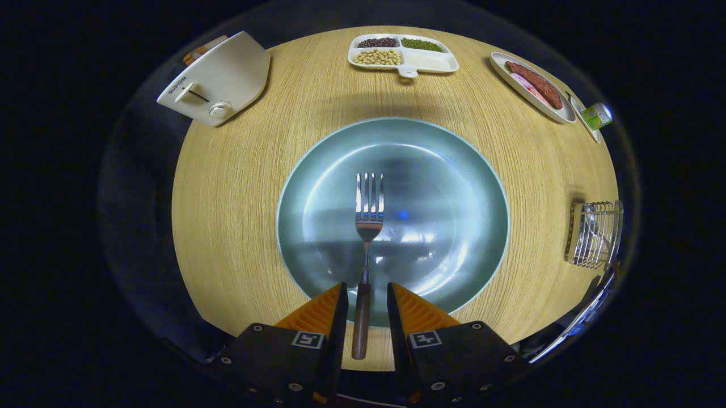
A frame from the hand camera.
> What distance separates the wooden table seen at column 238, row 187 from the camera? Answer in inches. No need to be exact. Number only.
8
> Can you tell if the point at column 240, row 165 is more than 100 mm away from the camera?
yes
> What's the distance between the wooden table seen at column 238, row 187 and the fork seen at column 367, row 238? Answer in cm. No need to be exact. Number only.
18
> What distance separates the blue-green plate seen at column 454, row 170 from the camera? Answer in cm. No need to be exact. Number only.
16
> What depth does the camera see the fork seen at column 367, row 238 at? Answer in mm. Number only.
164
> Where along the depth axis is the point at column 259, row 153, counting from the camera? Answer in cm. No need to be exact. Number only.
19
